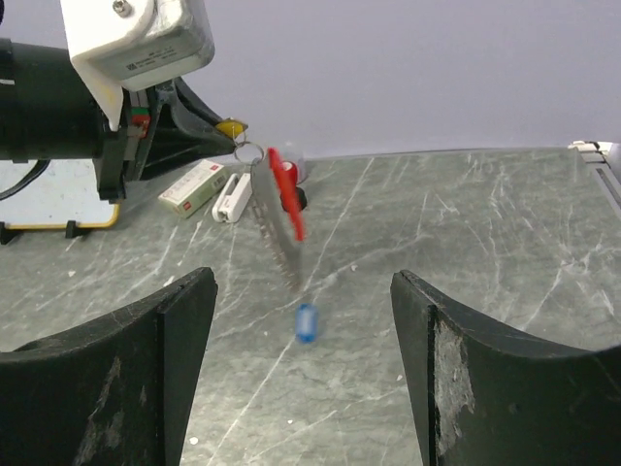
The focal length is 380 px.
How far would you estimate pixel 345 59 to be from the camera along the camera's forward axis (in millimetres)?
599

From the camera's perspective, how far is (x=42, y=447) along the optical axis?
2.37 inches

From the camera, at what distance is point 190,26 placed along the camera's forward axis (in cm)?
13.8

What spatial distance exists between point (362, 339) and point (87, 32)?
0.375 metres

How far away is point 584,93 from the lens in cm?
56.9

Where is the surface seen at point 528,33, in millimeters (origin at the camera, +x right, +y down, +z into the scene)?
(293, -274, 525)

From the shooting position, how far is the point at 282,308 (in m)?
0.476

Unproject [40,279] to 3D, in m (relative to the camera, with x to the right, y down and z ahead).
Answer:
(-0.434, 0.076, 0.590)

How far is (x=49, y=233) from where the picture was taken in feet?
2.208

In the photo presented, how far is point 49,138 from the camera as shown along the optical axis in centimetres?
18.9

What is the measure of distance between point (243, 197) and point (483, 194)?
0.372m

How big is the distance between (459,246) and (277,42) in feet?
1.354

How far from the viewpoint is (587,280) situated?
1.425 feet

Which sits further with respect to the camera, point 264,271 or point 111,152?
point 264,271

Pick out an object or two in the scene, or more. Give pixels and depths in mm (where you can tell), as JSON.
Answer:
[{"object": "blue key", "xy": [306, 322], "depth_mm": 427}, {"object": "keyring", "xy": [277, 238]}]

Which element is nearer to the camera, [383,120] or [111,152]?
[111,152]

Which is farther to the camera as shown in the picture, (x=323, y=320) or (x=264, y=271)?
(x=264, y=271)

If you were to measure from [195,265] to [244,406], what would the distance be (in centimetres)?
23.2
